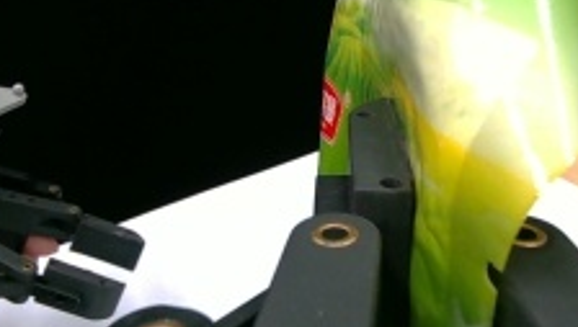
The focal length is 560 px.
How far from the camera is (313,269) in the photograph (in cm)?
6.7

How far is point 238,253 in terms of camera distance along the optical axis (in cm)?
45.7

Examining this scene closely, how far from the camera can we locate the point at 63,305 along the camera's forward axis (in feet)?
0.999

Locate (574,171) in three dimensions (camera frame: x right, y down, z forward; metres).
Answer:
(0.269, 0.008, 0.505)

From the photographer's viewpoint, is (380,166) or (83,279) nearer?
(380,166)

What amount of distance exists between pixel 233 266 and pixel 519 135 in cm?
39.7

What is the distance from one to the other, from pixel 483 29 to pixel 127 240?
0.311m

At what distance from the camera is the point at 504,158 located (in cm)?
6.4

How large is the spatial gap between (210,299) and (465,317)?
36.1 centimetres

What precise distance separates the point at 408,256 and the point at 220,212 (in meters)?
0.435

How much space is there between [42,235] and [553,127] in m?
0.337

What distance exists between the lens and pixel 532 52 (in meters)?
0.063

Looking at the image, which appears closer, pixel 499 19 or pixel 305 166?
pixel 499 19

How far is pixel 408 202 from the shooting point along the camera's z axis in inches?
3.17

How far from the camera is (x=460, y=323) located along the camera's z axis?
0.072 metres

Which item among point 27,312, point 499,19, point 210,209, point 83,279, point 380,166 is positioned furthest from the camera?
point 210,209

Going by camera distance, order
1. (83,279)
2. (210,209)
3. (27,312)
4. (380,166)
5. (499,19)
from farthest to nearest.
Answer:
(210,209)
(27,312)
(83,279)
(380,166)
(499,19)

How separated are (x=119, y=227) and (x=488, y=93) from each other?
31.6 centimetres

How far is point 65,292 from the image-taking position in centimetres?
29.9

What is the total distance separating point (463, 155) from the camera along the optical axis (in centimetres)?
6.8

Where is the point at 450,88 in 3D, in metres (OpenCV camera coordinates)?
(0.020, -0.009, 0.069)

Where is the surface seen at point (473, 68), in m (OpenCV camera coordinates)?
(0.023, -0.012, 0.067)

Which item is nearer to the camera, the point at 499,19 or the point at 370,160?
the point at 499,19
